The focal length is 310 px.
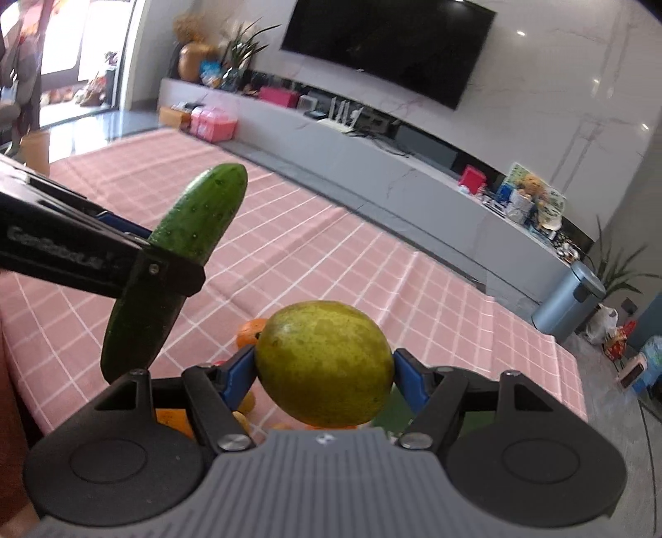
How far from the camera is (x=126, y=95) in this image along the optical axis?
1.920 metres

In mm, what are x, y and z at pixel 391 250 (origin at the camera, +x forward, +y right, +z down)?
(552, 117, -52)

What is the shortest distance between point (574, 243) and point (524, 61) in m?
1.108

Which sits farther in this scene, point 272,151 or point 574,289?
point 272,151

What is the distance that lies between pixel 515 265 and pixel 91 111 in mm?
3527

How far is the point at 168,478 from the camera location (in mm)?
44

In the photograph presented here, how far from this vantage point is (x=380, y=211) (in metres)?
1.702

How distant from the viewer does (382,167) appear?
63.24 inches

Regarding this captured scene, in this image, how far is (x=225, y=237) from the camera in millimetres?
433

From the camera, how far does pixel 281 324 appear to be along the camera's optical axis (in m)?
0.118

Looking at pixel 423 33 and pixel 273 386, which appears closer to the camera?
pixel 273 386

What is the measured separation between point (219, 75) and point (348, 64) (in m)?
0.963

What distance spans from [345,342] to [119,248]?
0.088m

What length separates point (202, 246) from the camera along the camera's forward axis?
0.504ft

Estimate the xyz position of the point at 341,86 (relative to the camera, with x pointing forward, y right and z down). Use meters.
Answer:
(1.697, 0.092, -1.220)

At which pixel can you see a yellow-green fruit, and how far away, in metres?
[325, 364], 0.107 metres

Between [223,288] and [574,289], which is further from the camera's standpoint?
[574,289]

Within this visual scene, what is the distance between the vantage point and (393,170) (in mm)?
1584
